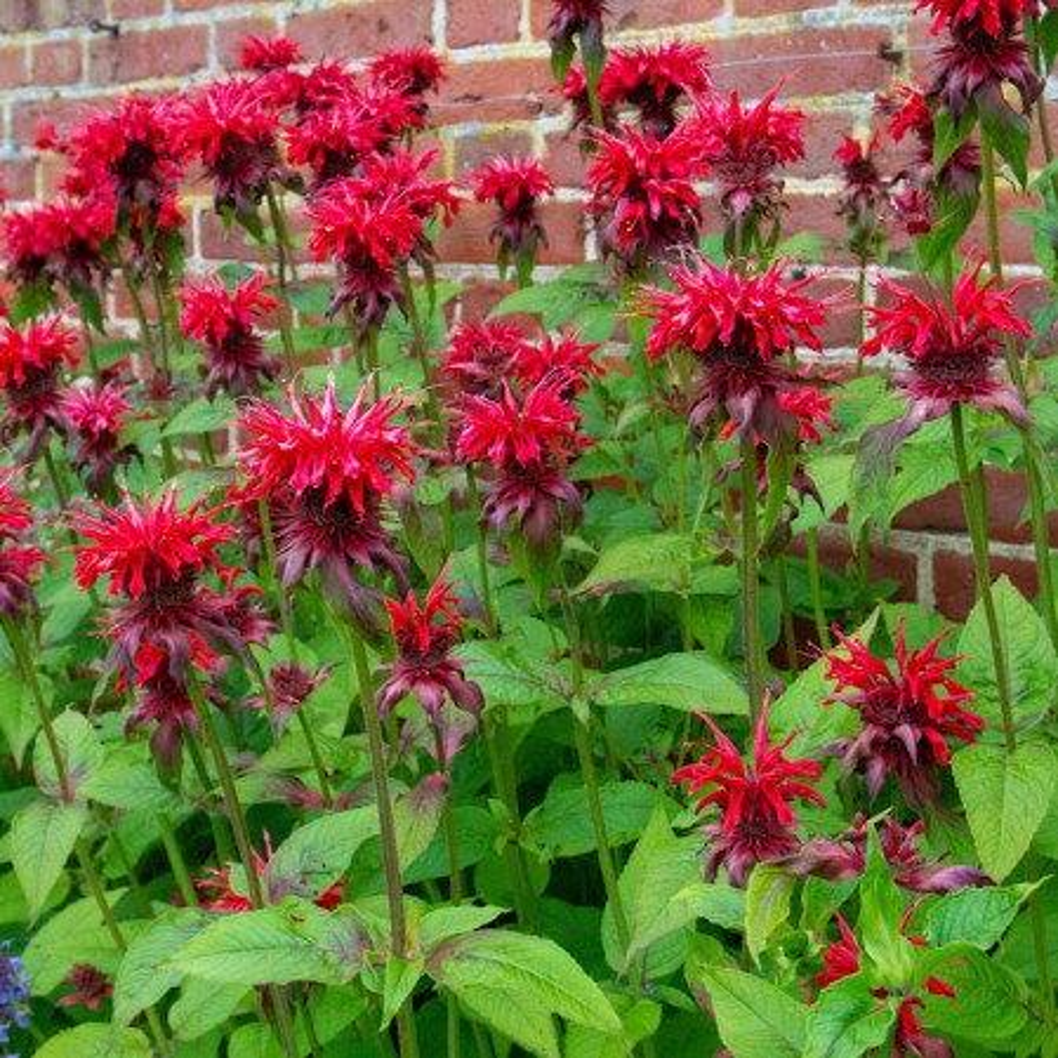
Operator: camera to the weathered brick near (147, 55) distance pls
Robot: 308 centimeters.
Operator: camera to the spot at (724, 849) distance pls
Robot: 152 centimeters.
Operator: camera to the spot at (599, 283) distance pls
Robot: 216 centimeters.
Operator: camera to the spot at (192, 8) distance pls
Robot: 301 centimeters.
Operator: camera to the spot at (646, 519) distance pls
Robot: 215 centimeters.
